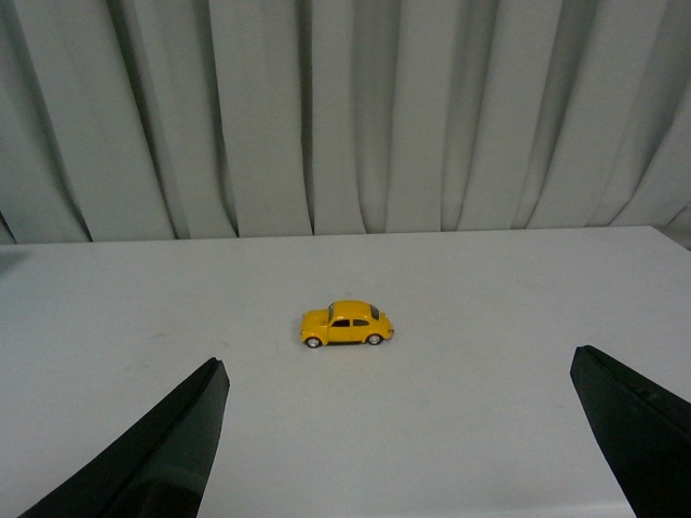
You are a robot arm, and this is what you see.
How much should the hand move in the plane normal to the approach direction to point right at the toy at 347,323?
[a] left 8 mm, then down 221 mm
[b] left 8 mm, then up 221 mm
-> [a]
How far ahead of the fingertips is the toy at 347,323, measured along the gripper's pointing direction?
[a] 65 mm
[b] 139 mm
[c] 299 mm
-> [c]
